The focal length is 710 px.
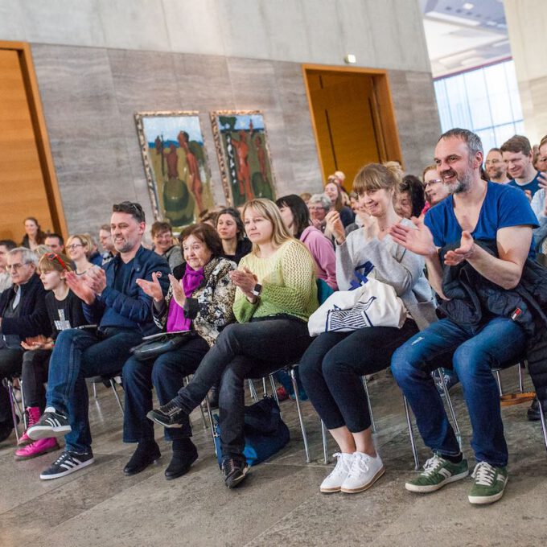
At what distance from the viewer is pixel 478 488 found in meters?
2.64

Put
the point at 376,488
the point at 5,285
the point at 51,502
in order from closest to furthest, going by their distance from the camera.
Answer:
the point at 376,488
the point at 51,502
the point at 5,285

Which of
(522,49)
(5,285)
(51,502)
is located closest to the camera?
(51,502)

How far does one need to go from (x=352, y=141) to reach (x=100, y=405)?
10.2m

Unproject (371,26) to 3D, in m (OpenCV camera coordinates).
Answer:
(1.94, -4.91, 14.05)

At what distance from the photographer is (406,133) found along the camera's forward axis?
14711 millimetres

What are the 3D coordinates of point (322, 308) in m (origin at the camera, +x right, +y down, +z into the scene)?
(0.23, 0.17, 3.40)

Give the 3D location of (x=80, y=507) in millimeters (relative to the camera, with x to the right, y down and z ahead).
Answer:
(-1007, 1216, 3682)

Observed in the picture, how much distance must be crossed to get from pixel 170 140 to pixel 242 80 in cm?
201

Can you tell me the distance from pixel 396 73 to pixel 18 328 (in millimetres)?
11372

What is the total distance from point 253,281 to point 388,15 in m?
12.3

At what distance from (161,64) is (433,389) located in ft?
26.7

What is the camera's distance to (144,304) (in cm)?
438

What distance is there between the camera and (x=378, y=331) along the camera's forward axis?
3.20 metres

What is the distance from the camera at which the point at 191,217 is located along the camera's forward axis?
9.94 meters

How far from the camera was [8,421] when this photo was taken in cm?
559

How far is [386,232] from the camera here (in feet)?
11.5

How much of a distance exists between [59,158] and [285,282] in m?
5.77

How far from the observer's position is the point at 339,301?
11.0ft

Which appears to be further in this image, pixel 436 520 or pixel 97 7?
pixel 97 7

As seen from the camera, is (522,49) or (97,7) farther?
(522,49)

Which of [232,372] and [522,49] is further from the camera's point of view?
[522,49]

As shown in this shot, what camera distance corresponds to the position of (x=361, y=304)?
10.7 ft
